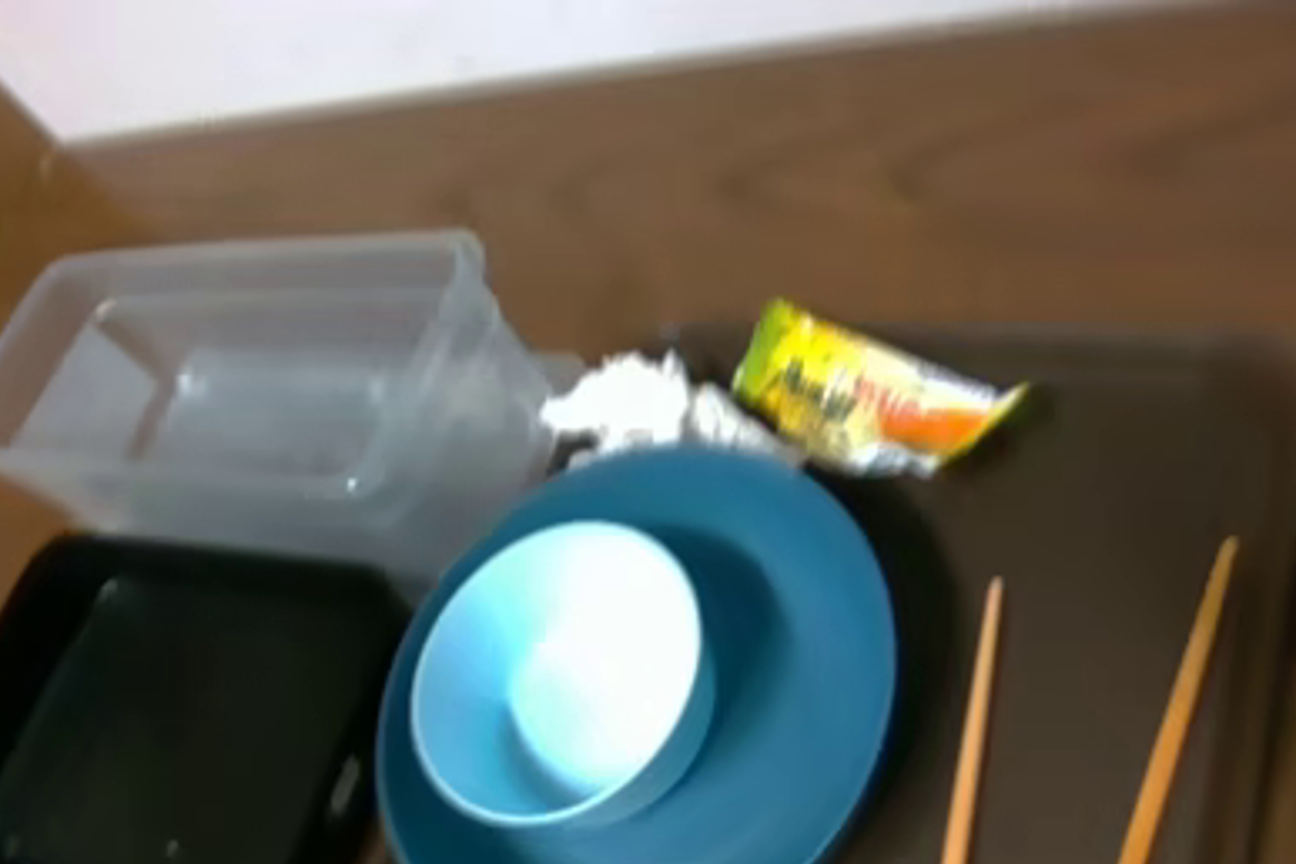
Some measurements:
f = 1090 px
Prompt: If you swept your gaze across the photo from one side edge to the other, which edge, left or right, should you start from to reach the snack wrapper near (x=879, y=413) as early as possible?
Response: right

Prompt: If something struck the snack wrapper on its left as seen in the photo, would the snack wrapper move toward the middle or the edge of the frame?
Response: the edge

